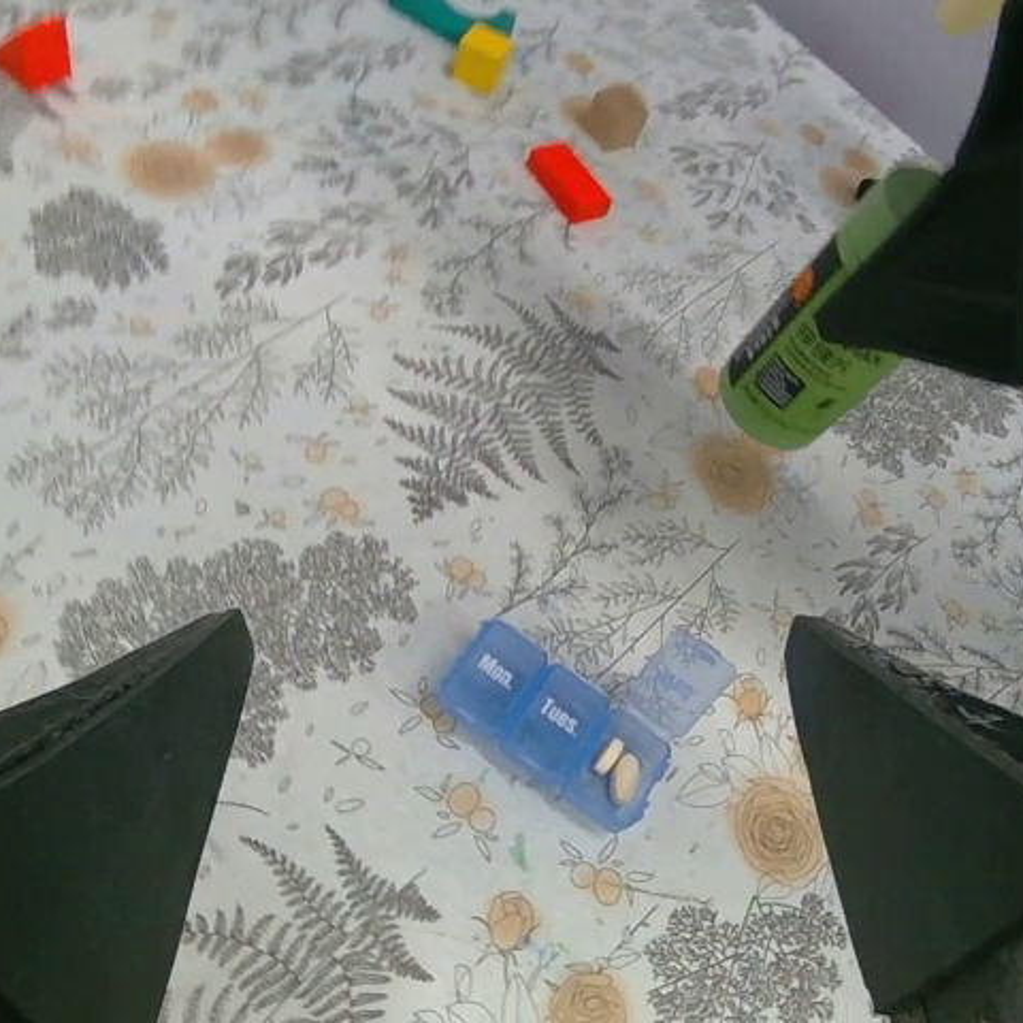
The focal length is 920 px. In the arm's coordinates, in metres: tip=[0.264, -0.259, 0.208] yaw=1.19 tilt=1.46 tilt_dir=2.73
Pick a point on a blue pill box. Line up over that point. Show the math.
Blue pill box: pixel (518, 697)
Spot straight below the gripper: (351, 888)
Offset right in the image ≈ 0.051 m
Offset up in the image ≈ 0.064 m
Image right, in the arm's axes = (cos(yaw), sin(yaw)) = (cos(1.19), sin(1.19)) = (0.372, 0.928)
Image up, in the arm's axes = (-sin(yaw), cos(yaw)) = (-0.928, 0.372)
Move = offset right × image right + offset up × image up = 0.051 × (0.372, 0.928) + 0.064 × (-0.928, 0.372) = (-0.040, 0.071) m
New position = tip + move = (0.264, -0.259) + (-0.040, 0.071) = (0.224, -0.188) m
Distance to move = √((-0.040)² + 0.071²) = 0.081 m
Already lined up (within 0.02 m)? 0.081 ≥ 0.02, so no
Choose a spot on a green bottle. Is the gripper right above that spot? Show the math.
Green bottle: pixel (802, 378)
Spot straight below the gripper: (351, 888)
Offset right in the image ≈ 0.130 m
Offset up in the image ≈ 0.161 m
Image right, in the arm's axes = (cos(yaw), sin(yaw)) = (cos(1.19), sin(1.19)) = (0.372, 0.928)
Image up, in the arm's axes = (-sin(yaw), cos(yaw)) = (-0.928, 0.372)
Move = offset right × image right + offset up × image up = 0.130 × (0.372, 0.928) + 0.161 × (-0.928, 0.372) = (-0.101, 0.181) m
New position = tip + move = (0.264, -0.259) + (-0.101, 0.181) = (0.163, -0.078) m
Distance to move = √((-0.101)² + 0.181²) = 0.207 m
Lined up (within 0.02 m)? 0.207 ≥ 0.02, so no
